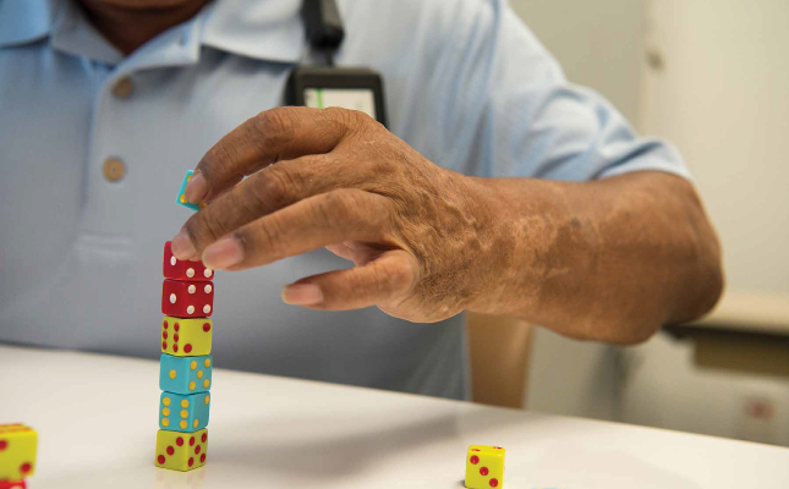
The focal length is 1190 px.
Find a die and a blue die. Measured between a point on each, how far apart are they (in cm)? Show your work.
Die: at (181, 450), depth ≈ 50.2 cm
Blue die: at (185, 374), depth ≈ 51.0 cm
Difference in the image plane ≈ 3.1 cm
Depth difference = 51.0 − 50.2 = 0.8 cm
Distance = √(difference in the image plane² + depth difference²) = √(3.1² + 0.8²) = 3.2 cm
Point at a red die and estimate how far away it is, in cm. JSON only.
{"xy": [187, 298], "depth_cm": 51.1}
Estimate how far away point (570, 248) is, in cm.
65.7
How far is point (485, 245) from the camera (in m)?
0.565
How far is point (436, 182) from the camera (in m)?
0.540
